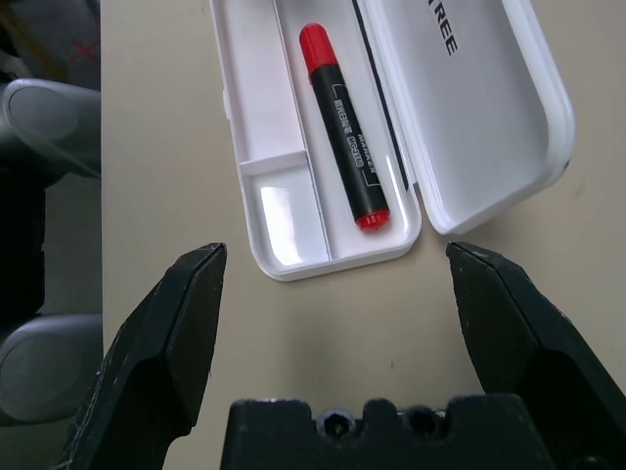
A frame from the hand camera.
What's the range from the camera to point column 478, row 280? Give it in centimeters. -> 10.3 cm
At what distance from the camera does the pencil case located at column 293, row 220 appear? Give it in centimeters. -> 20.8 cm
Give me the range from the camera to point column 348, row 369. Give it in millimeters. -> 190 mm
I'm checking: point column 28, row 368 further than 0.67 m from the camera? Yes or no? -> no
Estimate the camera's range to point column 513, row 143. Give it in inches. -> 5.2 in
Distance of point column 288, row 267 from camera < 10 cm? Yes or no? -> no
